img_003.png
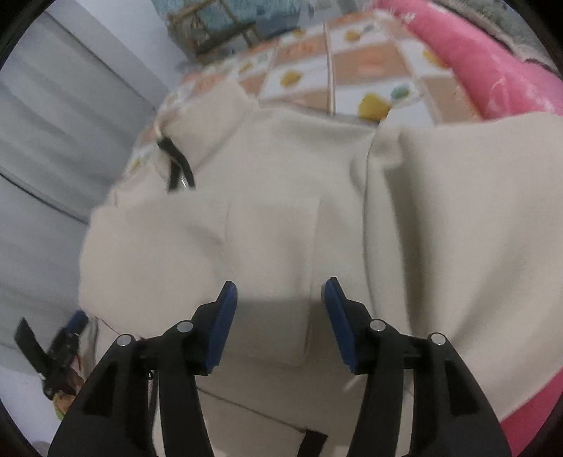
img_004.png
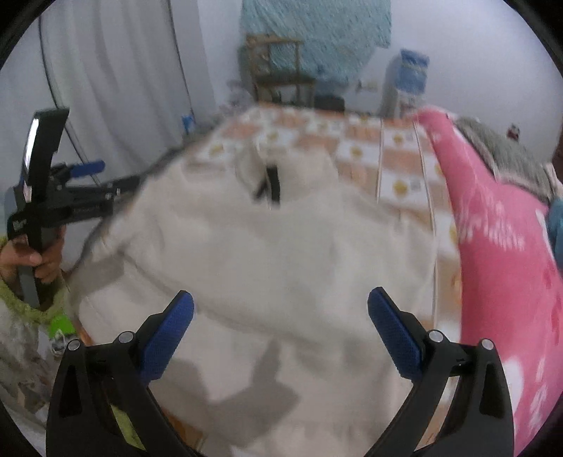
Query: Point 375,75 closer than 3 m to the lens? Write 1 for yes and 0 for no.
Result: 1
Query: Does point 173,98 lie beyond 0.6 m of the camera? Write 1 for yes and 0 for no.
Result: 1
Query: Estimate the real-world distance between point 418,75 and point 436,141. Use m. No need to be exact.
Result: It comes to 1.36 m.
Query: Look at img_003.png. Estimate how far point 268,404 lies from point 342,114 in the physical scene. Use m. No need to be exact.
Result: The distance is about 0.23 m.
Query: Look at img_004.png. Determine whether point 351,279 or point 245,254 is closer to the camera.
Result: Going with point 351,279.
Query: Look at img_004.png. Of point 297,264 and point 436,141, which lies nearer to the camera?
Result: Going with point 297,264.
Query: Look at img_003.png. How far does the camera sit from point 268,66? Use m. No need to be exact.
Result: Estimated at 0.26 m.
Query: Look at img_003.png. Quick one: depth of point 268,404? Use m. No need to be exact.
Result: 0.10 m from the camera.
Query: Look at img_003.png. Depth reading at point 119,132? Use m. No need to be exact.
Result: Roughly 1.05 m.
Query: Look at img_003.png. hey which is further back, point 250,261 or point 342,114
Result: Point 342,114 is further away.
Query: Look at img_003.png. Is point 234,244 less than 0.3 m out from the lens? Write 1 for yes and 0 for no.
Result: 1
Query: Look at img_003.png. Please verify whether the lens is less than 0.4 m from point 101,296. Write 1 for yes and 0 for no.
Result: 1
